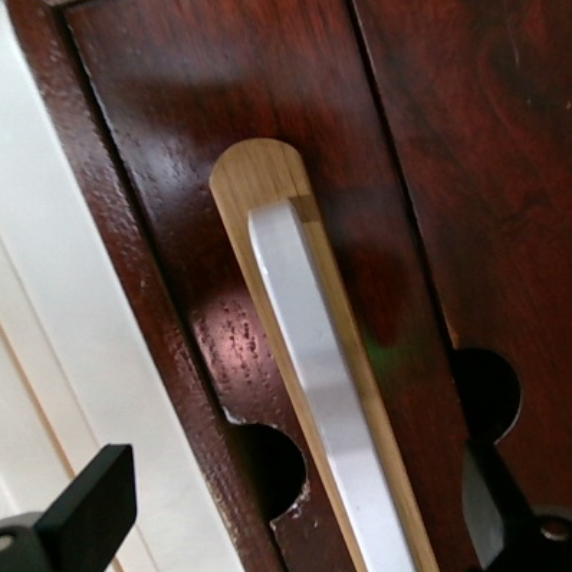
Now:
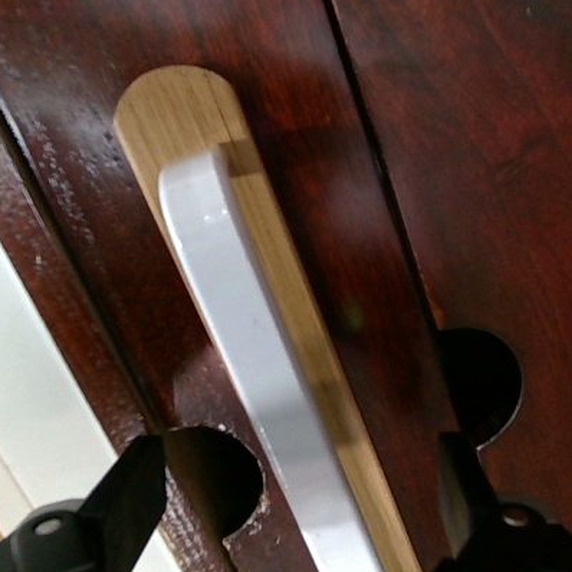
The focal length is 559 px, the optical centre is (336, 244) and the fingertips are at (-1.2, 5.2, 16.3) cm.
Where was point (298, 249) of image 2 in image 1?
[344, 281]
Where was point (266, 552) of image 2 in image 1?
[305, 534]
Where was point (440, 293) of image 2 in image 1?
[456, 319]
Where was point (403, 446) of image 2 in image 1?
[421, 446]
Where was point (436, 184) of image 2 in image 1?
[454, 233]
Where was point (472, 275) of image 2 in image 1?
[481, 305]
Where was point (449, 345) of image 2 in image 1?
[461, 362]
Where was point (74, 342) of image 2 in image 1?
[163, 350]
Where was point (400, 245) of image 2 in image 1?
[424, 279]
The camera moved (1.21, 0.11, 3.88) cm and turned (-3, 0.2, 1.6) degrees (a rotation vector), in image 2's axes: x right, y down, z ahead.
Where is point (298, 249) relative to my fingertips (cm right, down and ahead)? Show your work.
Match in image 1: (344, 281)
Lens distortion: small
With the camera's turn undone = (344, 281) rotated by (3, -0.2, -1.6) degrees = (343, 251)
Disparity in x = 343 − 298 = 45 px
Pixels from centre = 343 − 336 = 7 px
Depth = (focal length × move right − pixels from centre × move ahead) / disparity = (559 × 1.21 − 7 × 3.88) / 45 = (676.39 − 27.16) / 45 = 649.23 / 45 = 14.4 cm
Right of the camera = (x − centre x) × depth / focal length = (298 − 336) × 14.4 / 559 = -1.0 cm
Down from the camera = (y − centre y) × depth / focal length = (249 − 244) × 14.4 / 559 = 0.1 cm
Offset = (right, down, depth) − fingertips = (-1.0, 0.1, 14.4) − (-1.2, 5.2, 16.3) = (0.2, -5.1, -1.9) cm
Between the fingers? no
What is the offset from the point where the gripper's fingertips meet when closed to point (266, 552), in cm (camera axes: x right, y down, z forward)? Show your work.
Match in image 1: (305, 534)
Lens distortion: small
With the camera's turn undone = (305, 534) rotated by (3, -0.2, -1.6) degrees = (311, 499)
Disparity in y = 499 − 552 = -53 px
Pixels from centre = 499 − 244 = 255 px
Depth = (focal length × move down − pixels from centre × move ahead) / disparity = (559 × 0.11 − 255 × 3.88) / (-53) = (61.49 − 989.4) / (-53) = -927.91 / (-53) = 17.5 cm
Right of the camera = (x − centre x) × depth / focal length = (266 − 336) × 17.5 / 559 = -2.2 cm
Down from the camera = (y − centre y) × depth / focal length = (552 − 244) × 17.5 / 559 = 9.6 cm
Offset = (right, down, depth) − fingertips = (-2.2, 9.6, 17.5) − (-1.2, 5.2, 16.3) = (-1.0, 4.4, 1.2) cm
Between the fingers? no
